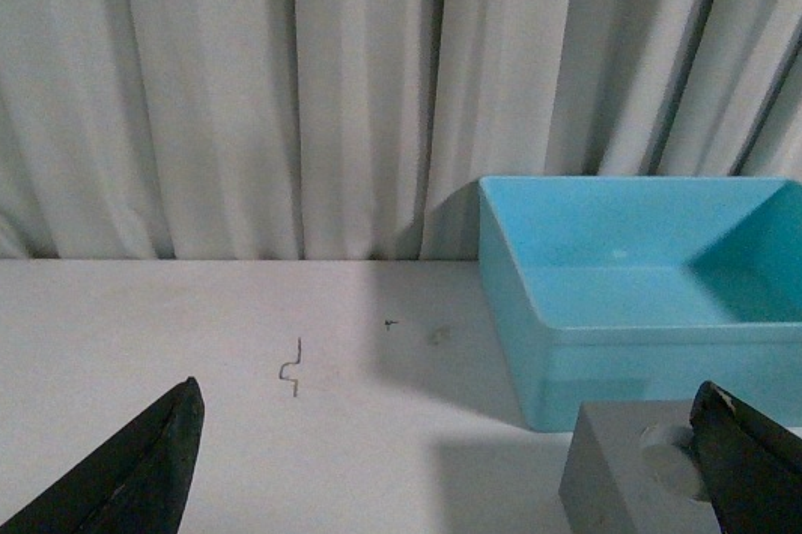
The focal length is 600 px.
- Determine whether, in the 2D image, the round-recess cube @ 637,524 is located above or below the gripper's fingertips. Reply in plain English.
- The round-recess cube @ 637,524 appears below the gripper's fingertips in the 2D image.
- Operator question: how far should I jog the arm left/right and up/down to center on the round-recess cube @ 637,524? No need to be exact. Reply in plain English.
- That's 112 mm right and 177 mm down.
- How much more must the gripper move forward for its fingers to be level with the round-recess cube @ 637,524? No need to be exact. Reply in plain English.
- 103 mm along the approach axis.
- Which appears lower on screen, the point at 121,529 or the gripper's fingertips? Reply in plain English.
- The point at 121,529 is lower in the photo.
